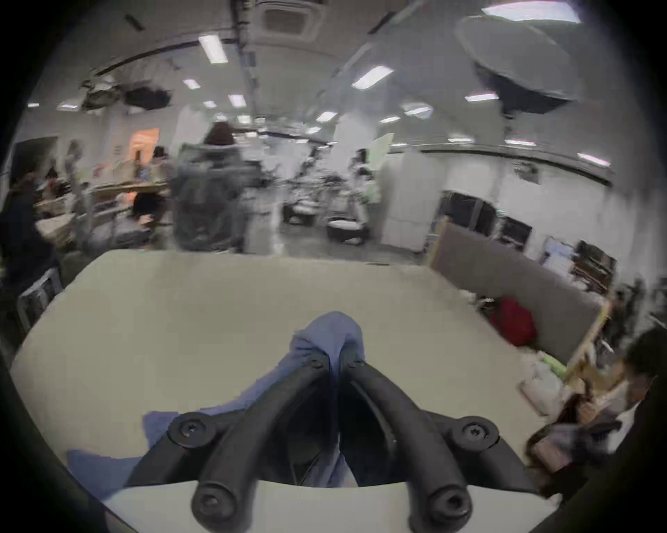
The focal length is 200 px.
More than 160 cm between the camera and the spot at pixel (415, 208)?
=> Yes
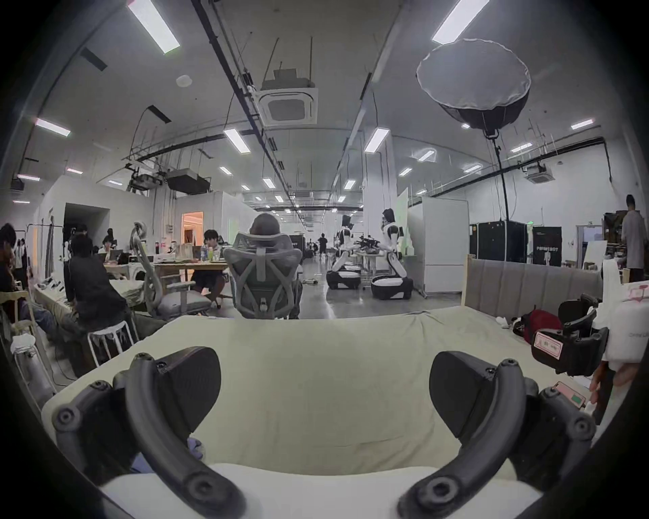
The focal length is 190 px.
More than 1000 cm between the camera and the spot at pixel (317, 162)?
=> No
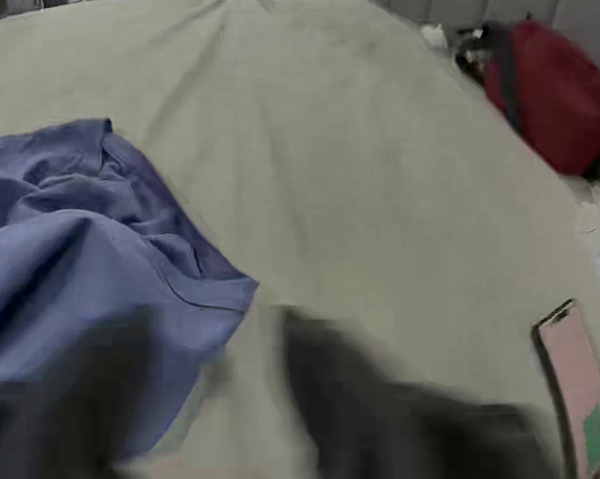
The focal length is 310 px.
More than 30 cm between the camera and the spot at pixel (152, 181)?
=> No
